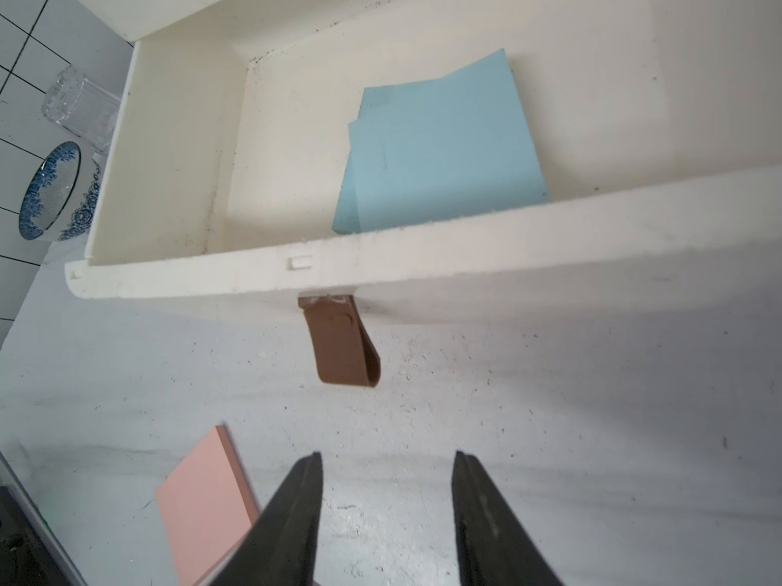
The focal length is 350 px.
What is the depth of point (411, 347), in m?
0.236
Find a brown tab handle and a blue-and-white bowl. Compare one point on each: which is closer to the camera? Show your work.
Brown tab handle: at (345, 353), depth ~ 11.9 cm
Blue-and-white bowl: at (57, 220), depth ~ 38.8 cm
Compare the depths: 11.9 < 38.8
Answer: brown tab handle
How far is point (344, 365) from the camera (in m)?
0.120
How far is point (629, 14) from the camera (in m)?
0.129
